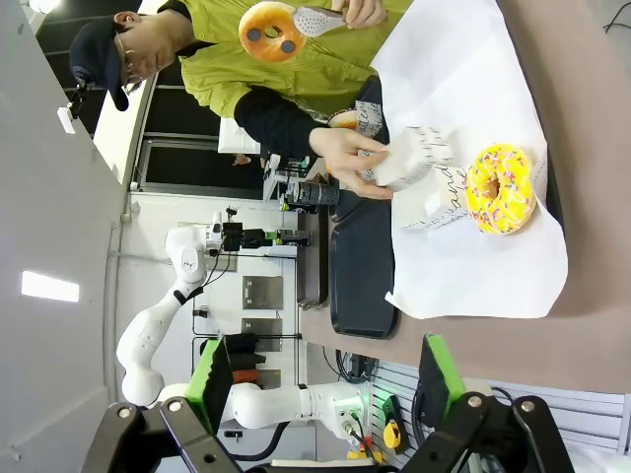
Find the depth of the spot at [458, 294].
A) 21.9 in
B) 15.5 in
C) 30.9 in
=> B)
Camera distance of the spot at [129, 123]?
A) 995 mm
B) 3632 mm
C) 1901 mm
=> B)
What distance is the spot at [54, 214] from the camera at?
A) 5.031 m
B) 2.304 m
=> B)
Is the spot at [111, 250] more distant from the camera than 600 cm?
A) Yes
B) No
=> B)
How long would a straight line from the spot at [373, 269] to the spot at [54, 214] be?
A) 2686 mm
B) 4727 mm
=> A)
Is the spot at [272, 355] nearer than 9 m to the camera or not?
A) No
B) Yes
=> B)
